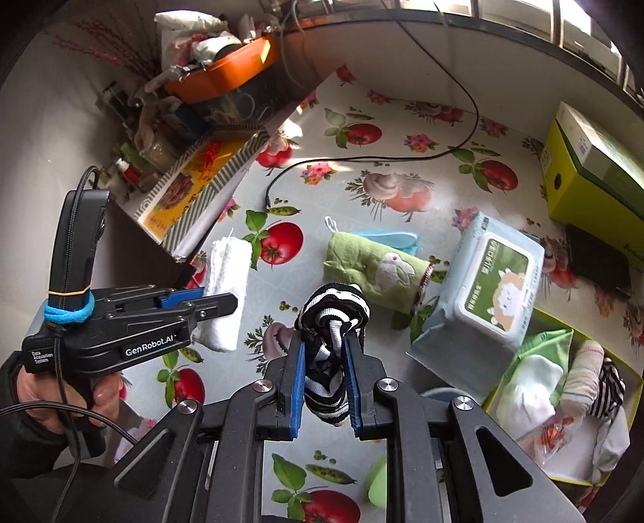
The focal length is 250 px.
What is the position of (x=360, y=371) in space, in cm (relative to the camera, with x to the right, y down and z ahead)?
(1.5, 3.7, 8.7)

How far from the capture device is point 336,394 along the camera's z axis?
0.109 meters

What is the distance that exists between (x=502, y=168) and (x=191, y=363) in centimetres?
56.0

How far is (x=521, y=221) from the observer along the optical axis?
25.2cm

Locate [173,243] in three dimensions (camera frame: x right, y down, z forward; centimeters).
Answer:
(-28.1, -5.7, 40.6)

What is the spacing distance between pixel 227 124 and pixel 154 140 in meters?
0.209

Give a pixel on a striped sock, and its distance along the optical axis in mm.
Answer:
(330, 317), 113 mm

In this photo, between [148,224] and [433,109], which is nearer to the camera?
[433,109]

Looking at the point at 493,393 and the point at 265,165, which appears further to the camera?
the point at 265,165

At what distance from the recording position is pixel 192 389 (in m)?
0.286

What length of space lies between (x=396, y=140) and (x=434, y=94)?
154 millimetres

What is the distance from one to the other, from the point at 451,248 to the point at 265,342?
0.251 metres

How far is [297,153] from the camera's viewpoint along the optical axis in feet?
1.322

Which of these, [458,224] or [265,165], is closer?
[458,224]

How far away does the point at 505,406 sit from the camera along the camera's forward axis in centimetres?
15.0

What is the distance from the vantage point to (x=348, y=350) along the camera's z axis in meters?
0.102

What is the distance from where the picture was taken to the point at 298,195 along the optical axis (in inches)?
14.52

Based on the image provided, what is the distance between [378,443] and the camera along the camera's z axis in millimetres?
205

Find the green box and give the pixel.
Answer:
[628, 387]
